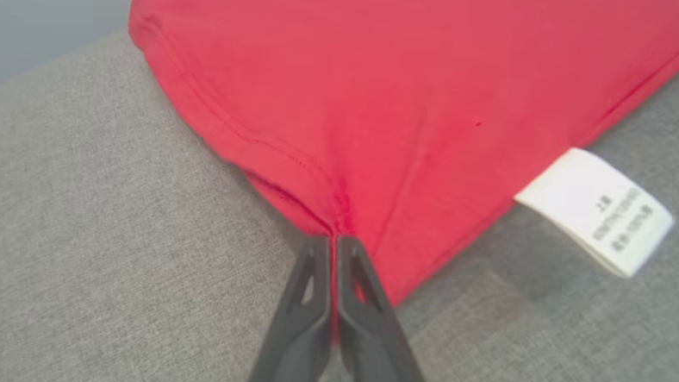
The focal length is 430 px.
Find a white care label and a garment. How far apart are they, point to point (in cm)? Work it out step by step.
White care label: at (603, 223), depth ≈ 10.1 cm
Garment: at (393, 68), depth ≈ 17.8 cm
Difference across the image ≈ 7.1 cm
Depth difference = 17.8 - 10.1 = 7.7 cm
Straight-line distance = √(difference across the image² + depth difference²) = √(7.1² + 7.7²) = 10.5 cm
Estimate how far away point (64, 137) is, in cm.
21.7
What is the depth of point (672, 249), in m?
0.147
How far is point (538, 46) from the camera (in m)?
0.175
